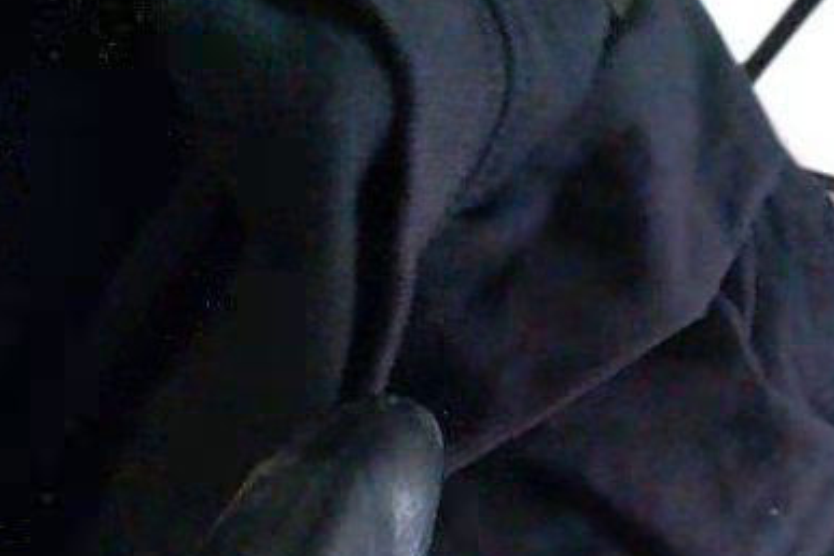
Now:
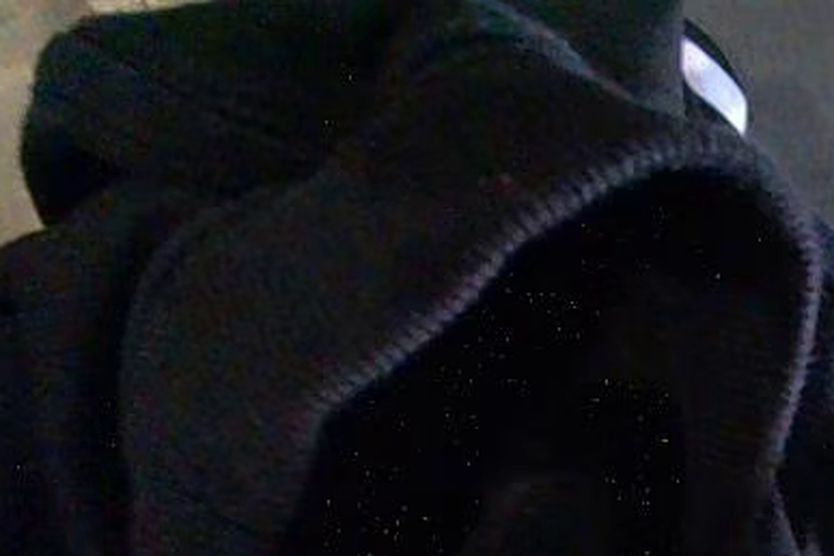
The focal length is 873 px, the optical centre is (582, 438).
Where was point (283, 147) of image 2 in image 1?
out of view
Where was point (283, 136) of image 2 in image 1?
out of view
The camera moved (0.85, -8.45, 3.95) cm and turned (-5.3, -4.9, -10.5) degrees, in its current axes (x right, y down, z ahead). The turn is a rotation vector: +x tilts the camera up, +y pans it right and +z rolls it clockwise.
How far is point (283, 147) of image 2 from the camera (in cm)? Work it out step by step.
Match in image 1: out of view, so can't triangulate
Depth ≈ 9.4 cm
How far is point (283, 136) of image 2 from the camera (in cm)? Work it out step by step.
Match in image 1: out of view, so can't triangulate
Depth ≈ 9.5 cm
